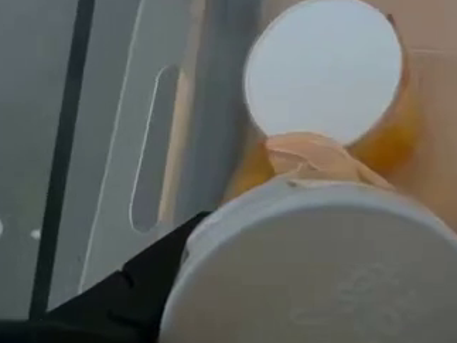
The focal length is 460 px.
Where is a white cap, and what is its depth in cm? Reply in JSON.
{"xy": [324, 60], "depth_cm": 12.9}
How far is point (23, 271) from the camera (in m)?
1.408
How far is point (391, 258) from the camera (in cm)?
6.4
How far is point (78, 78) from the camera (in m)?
1.437
